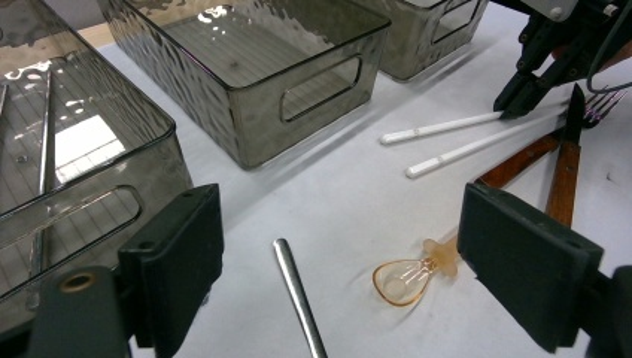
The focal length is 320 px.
Seen from the camera, pixel (148, 287) lies at a depth of 6 cm.
Seen from the camera, pixel (409, 231) lies at a depth of 23 cm.
Seen from the camera, pixel (230, 36) lies at a depth of 38 cm.
Seen from the camera, pixel (297, 260) lies at a depth of 21 cm.
Seen from the camera, pixel (73, 61) lies at a depth of 30 cm.
Seen from the camera, pixel (595, 217) lies at a depth of 24 cm.
The camera sees pixel (489, 260) at a depth of 9 cm.
Measured point to point, pixel (595, 217) and pixel (230, 36) are 39 cm apart.
